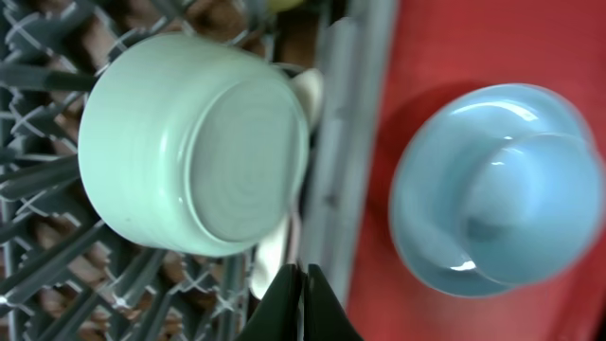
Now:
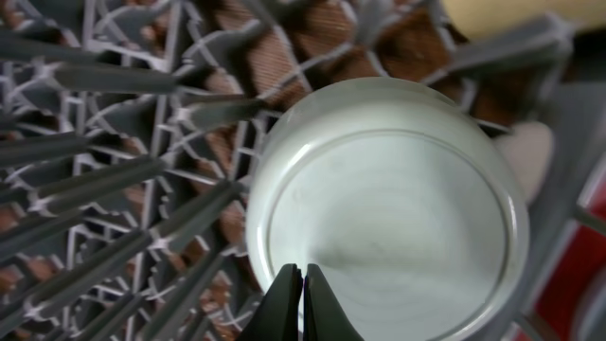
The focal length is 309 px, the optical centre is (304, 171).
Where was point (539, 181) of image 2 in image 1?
[323, 101]
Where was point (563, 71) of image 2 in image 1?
[327, 21]
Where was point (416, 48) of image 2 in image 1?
[226, 18]
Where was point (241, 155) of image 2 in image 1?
hidden
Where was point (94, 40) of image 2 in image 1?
out of view
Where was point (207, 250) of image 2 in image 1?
[79, 225]
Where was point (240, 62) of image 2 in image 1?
[74, 47]
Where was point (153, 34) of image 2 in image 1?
out of view
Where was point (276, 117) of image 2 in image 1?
hidden
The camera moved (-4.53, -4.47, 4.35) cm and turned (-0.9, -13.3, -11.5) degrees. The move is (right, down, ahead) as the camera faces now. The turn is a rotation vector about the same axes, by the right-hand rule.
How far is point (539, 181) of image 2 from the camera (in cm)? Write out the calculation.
In image 1: (323, 101)
Lens distortion: small
Corrected for the turn = (323, 101) rotated by (0.9, 13.3, 11.5) degrees = (412, 105)
Shift in x = 412 - 539 = -127 px
Pixels from centre = 412 - 304 = 108 px
Depth = (focal length · move right - pixels from centre · move ahead) / shift = (309 · (-4.53) - 108 · 4.35) / (-127) = (-1399.77 - 469.8) / (-127) = -1869.57 / (-127) = 14.7 cm
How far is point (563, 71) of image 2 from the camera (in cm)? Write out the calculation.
In image 1: (327, 21)
Lens distortion: small
Corrected for the turn = (327, 21) rotated by (0.9, 13.3, 11.5) degrees = (435, 22)
Shift in x = 435 - 563 = -128 px
Pixels from centre = 435 - 304 = 131 px
Depth = (focal length · move right - pixels from centre · move ahead) / shift = (309 · (-4.53) - 131 · 4.35) / (-128) = (-1399.77 - 569.85) / (-128) = -1969.62 / (-128) = 15.4 cm
